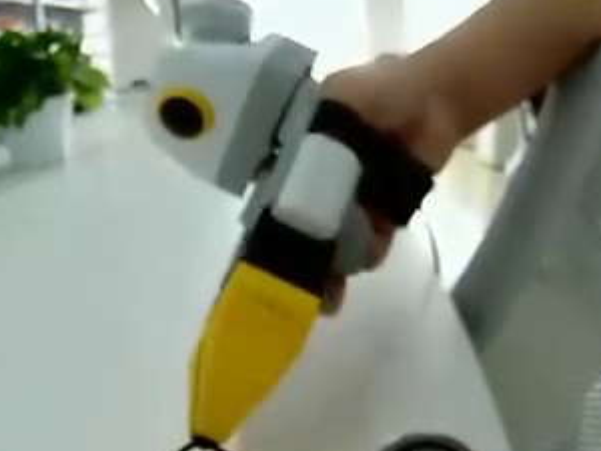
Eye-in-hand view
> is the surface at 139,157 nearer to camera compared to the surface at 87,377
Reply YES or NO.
NO
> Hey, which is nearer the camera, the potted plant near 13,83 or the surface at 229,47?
surface at 229,47
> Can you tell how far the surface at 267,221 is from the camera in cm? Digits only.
13.1
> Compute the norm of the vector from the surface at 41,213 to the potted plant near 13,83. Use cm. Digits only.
35.1
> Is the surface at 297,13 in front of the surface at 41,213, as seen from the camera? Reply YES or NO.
NO
